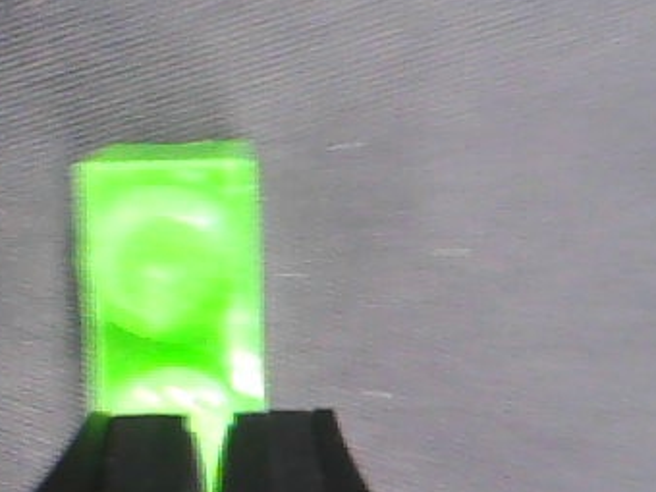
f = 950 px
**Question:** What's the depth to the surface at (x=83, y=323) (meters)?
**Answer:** The camera is separated from the surface at (x=83, y=323) by 0.198m.

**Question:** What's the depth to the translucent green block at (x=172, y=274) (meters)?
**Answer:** The camera is separated from the translucent green block at (x=172, y=274) by 0.180m.

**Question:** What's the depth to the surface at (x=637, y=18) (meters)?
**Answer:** The camera is separated from the surface at (x=637, y=18) by 0.200m.

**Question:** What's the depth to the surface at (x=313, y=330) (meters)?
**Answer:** The camera is separated from the surface at (x=313, y=330) by 0.205m.

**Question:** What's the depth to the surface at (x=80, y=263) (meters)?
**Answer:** The camera is separated from the surface at (x=80, y=263) by 0.195m.

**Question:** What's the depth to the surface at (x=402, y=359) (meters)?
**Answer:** The camera is separated from the surface at (x=402, y=359) by 0.209m.

